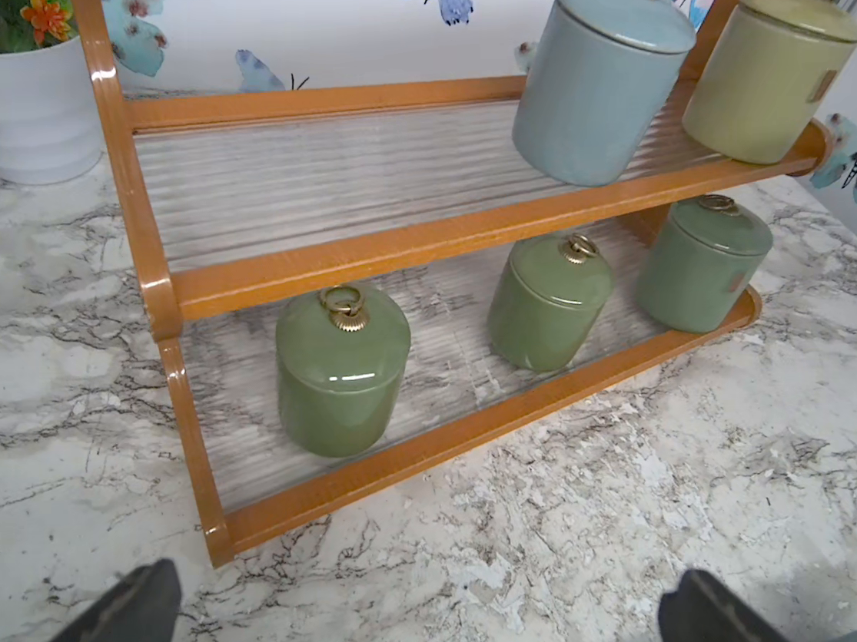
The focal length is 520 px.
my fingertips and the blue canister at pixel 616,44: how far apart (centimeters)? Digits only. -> 25.4
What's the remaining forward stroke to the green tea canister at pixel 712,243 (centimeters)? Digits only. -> 30.2
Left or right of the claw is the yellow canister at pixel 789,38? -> right
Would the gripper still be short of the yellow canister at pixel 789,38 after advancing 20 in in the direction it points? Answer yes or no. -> no
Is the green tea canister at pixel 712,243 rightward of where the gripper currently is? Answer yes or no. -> yes
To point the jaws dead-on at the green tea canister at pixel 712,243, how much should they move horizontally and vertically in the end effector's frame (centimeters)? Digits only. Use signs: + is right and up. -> [22.4, -5.5]
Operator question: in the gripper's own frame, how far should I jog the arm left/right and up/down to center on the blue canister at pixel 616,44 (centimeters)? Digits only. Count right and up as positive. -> [10.0, 7.6]
